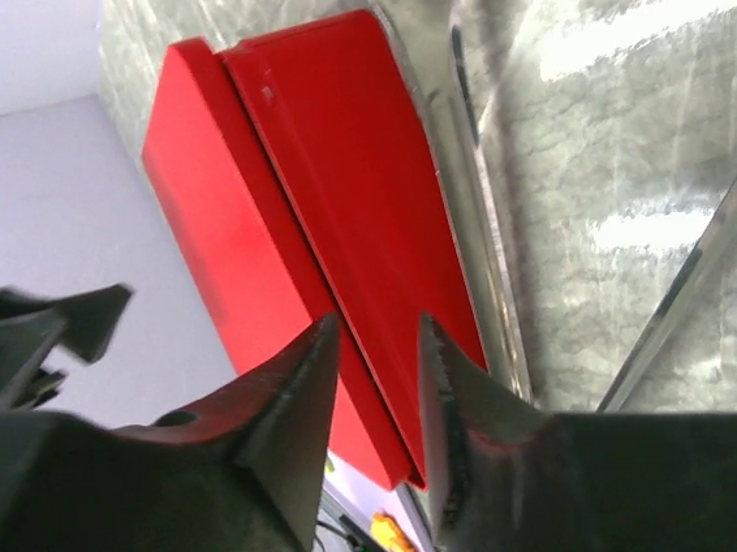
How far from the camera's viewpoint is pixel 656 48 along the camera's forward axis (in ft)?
0.40

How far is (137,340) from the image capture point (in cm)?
83.5

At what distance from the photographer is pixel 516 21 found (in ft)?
0.49

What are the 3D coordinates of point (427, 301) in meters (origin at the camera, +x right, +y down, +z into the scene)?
(0.024, 0.010, 0.205)

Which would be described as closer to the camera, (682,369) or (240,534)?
(240,534)

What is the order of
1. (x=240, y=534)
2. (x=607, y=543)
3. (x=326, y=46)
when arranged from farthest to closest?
(x=326, y=46) → (x=240, y=534) → (x=607, y=543)

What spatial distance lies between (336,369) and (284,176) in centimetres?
7.3

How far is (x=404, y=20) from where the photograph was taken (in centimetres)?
14.8

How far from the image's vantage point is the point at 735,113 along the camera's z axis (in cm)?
11.4

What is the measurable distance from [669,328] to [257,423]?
0.14 meters

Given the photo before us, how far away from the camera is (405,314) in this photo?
0.20m

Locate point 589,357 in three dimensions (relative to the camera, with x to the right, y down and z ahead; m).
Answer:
(0.085, 0.031, 0.194)

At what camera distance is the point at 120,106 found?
2.264 feet

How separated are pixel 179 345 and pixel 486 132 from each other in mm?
785

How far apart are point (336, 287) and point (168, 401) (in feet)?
2.50

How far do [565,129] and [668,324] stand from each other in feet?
0.23

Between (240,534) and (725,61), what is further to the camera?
(725,61)

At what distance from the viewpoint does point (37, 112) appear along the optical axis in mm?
773

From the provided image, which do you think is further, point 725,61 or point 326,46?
point 326,46

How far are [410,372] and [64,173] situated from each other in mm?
780

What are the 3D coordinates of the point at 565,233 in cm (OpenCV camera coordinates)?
(6.9, -1.5, 17.4)

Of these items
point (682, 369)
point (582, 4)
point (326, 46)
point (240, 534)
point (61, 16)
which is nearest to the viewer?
point (240, 534)

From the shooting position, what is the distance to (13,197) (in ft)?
2.50
